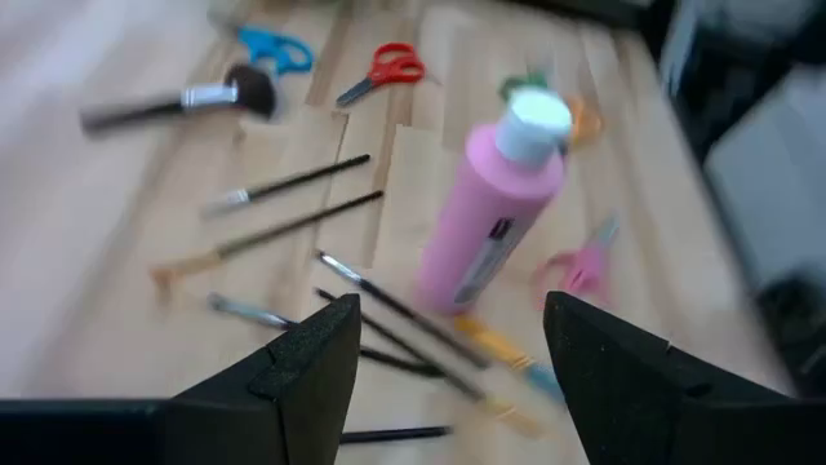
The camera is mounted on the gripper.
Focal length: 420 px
Direction to move the gripper sideways, toward the white cap at (534, 124): right.
Compared with the pink bottle at (511, 169), the jaws are further to the left in the image.
